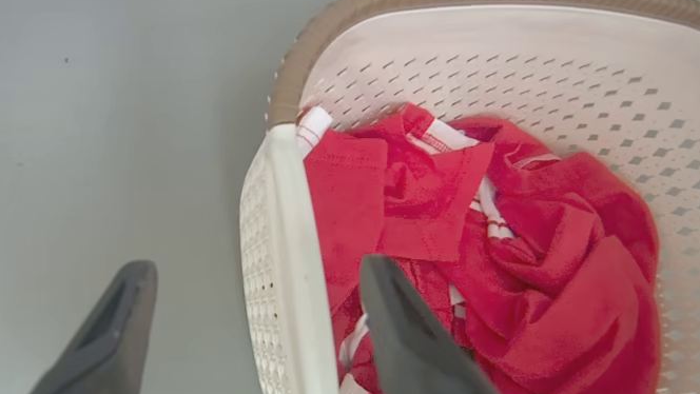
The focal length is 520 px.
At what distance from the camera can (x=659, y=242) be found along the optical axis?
1.095 ft

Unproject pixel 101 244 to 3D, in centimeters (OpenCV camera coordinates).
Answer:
(-13.5, 2.6, 26.9)

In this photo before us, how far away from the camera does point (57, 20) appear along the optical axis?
0.285 metres

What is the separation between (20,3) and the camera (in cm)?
27.9

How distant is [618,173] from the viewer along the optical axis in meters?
0.350

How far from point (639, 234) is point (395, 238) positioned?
0.490 ft

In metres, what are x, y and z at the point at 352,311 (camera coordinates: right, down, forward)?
(0.001, 0.063, 0.290)

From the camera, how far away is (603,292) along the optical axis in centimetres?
31.1

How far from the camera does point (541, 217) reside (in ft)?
1.076

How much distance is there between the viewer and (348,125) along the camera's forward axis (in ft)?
1.048

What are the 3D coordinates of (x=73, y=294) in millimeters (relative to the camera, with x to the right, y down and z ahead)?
(-147, 52, 259)

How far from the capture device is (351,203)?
0.898 ft

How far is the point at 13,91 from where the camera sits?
0.268 m
